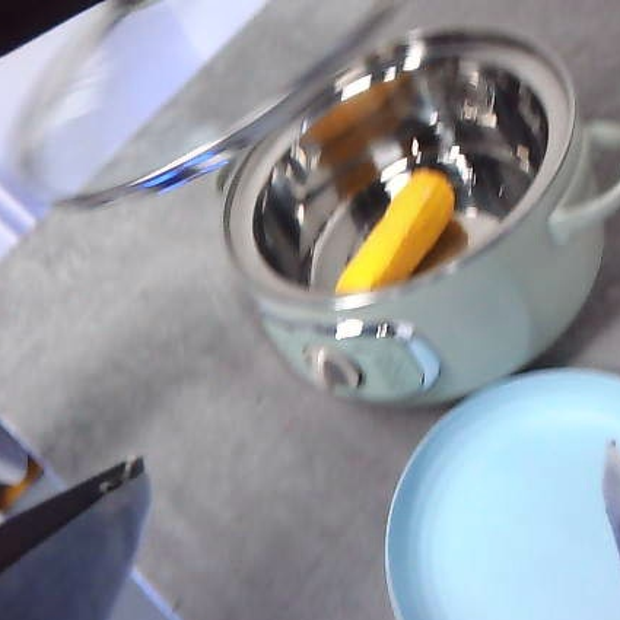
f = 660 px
(1) Say someone nudges the steamer straight toward the middle of the picture. Would it slide right or left?
Solution: Left.
(2) Pulling the plate @ (544, 527) to centre it in the picture: is the trailing edge its left or right side?
Solution: Right.
